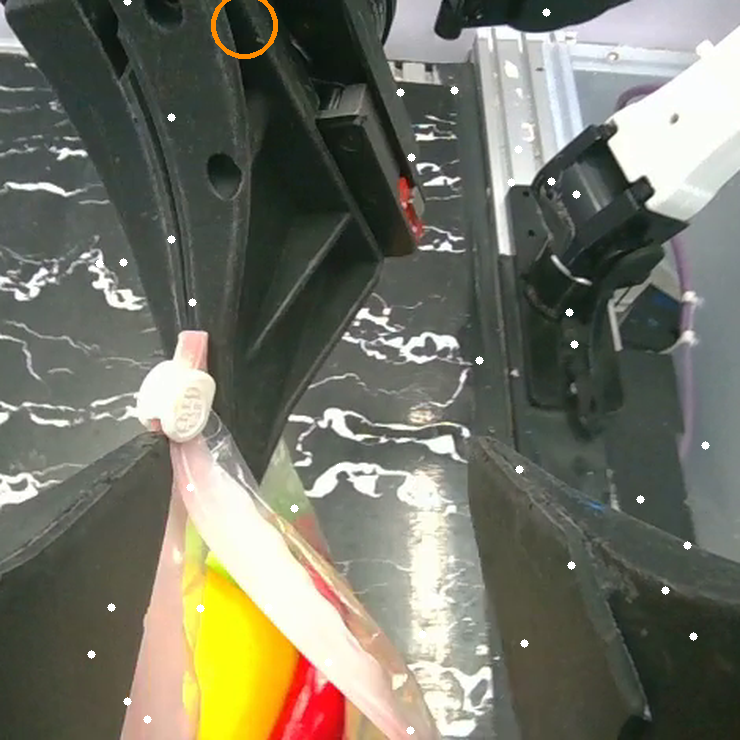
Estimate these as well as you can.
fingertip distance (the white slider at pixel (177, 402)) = 1.3 inches
